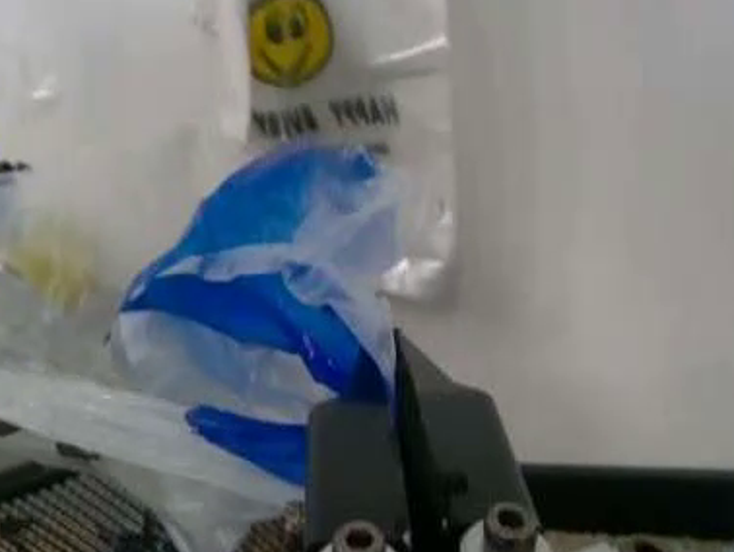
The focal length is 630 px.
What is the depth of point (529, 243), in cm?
50.0
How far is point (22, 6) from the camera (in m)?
0.66
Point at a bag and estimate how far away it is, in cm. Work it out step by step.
Pixel: (321, 6)
Opposite edges: (217, 104), (446, 95)
Size in the image = sqrt((446 - 217)^2 + (104 - 95)^2) = 229 px
Physical size: about 18.7 cm
Depth = focal length * physical size / size in the image = 630 * 18.7 / 229 = 51.4 cm
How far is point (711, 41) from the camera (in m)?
0.42
